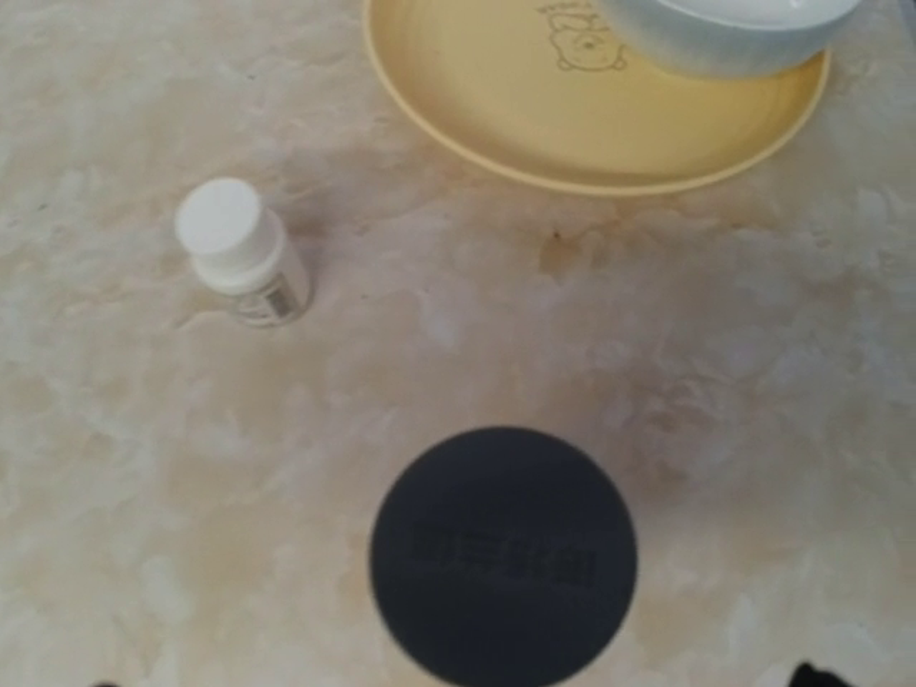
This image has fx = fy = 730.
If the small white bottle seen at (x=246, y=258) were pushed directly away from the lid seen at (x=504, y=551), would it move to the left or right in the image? Left.
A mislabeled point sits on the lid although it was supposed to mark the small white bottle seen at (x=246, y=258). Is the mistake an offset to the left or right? Right.
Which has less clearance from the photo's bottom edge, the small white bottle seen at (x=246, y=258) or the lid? The lid.
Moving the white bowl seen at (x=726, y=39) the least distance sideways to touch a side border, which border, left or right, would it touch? Right.
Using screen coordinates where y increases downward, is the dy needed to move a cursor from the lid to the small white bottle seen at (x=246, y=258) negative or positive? Negative.
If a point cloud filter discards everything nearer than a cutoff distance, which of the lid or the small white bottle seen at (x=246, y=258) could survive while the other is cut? The small white bottle.
